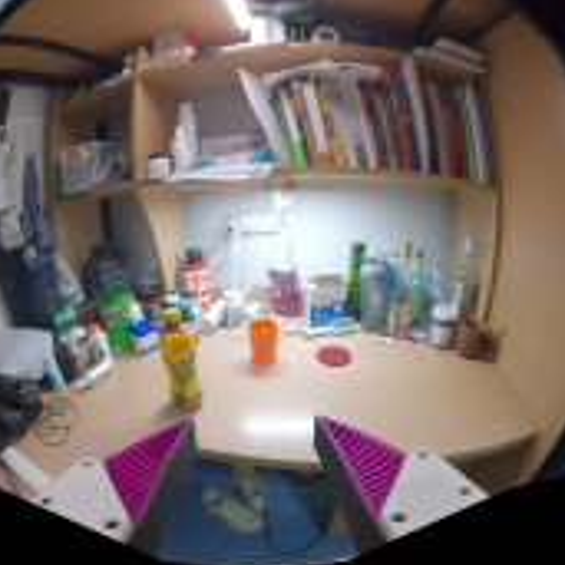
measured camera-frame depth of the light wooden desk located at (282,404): 0.543 metres
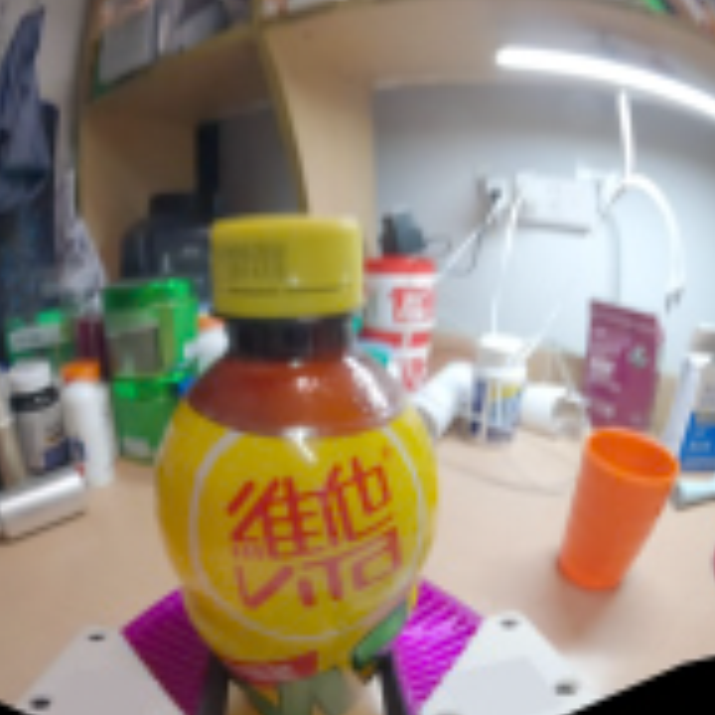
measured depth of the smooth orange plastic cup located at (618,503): 0.214 metres
